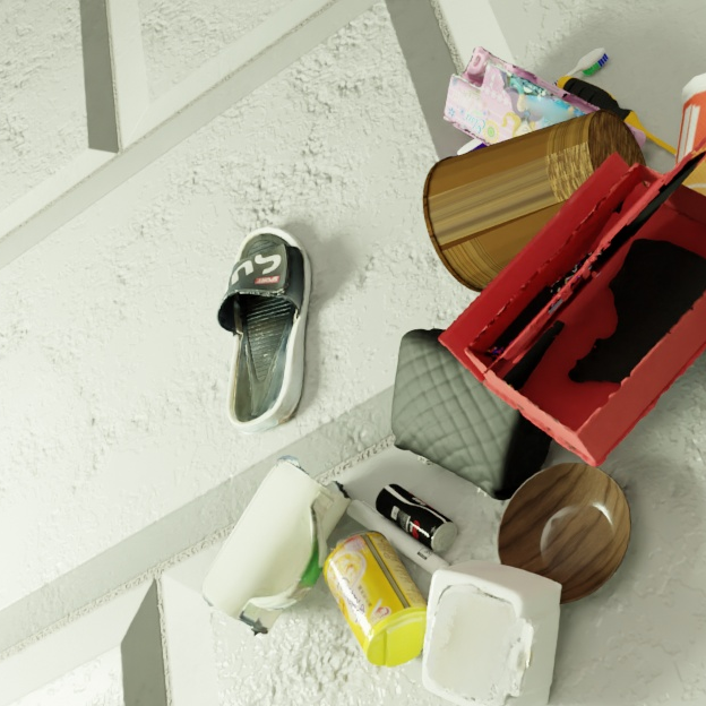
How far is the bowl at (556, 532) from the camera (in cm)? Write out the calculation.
Endpoints: (565, 462), (565, 603)
Actual size ≈ 11.6 cm
Size in pixels = 603 - 462 = 141 px
Focal length ≈ 1040 px
Distance = focal length × actual size / size in pixels = 1040 × 11.6 / 141 = 85.6 cm
